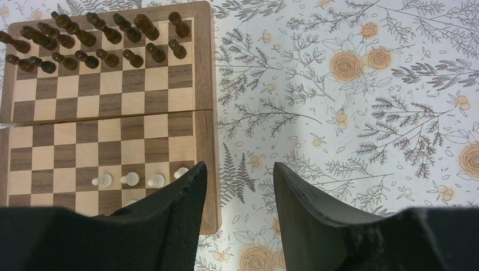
### Before grasping the board near (64, 153), should you move the gripper right? (Y/N)
N

### Quick sanity check: is the square wooden chessboard near (166, 87) closer than 48 centimeters to the end effector tips? (Y/N)
Y

